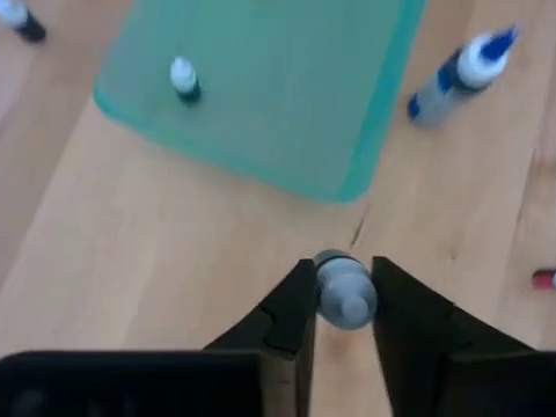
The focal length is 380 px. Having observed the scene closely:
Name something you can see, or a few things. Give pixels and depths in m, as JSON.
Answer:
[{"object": "blue-capped bottle", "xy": [461, 77], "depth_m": 0.249}, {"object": "small food coloring bottle", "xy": [342, 291], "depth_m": 0.090}]

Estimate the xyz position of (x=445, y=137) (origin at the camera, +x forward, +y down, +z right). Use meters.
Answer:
(0.327, -0.064, 0.151)

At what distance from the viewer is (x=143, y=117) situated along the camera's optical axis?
0.310 metres

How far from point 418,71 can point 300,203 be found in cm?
16.5

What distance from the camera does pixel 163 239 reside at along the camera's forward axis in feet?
0.981

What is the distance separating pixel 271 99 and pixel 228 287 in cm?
16.0

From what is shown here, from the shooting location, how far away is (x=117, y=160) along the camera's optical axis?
0.998 feet

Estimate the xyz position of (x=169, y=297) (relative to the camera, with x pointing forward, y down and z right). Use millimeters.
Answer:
(294, 68, -82)

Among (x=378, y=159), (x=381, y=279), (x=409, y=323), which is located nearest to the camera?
(x=409, y=323)

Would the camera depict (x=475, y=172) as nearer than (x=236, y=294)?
No

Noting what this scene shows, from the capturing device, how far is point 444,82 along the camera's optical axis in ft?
0.882

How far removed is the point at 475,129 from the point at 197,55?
254 millimetres

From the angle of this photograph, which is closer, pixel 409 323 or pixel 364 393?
pixel 409 323

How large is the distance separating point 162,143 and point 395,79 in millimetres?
205

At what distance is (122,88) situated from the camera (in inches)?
12.26

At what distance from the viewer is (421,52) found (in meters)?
0.336

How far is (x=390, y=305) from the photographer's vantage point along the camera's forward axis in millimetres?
78

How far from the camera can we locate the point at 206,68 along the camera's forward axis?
31.9 cm
